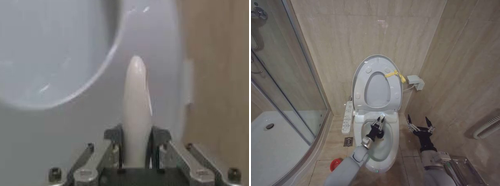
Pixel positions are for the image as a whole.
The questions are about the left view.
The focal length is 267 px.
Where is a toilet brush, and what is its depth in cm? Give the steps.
Pixel: (137, 104)
Edges: (124, 112), (152, 112)
Size in pixels = 152 − 124 = 28 px
True size ≈ 2.0 cm
Depth = focal length × true size ÷ size in pixels = 267 × 2.0 ÷ 28 = 19.1 cm
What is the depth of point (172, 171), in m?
0.140
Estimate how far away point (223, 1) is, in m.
0.694
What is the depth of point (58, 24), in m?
0.332
